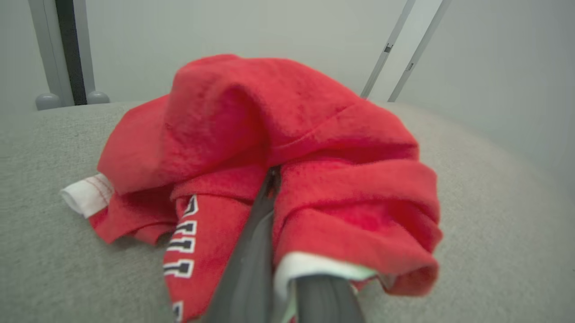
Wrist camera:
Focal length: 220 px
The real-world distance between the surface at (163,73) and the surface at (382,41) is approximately 80.5 cm.
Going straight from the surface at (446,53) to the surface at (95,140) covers 93.6 cm.
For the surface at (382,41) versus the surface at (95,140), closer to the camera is the surface at (95,140).
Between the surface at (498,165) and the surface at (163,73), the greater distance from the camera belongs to the surface at (163,73).
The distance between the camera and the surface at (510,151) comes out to 48.3 cm.
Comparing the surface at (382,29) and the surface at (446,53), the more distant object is the surface at (382,29).
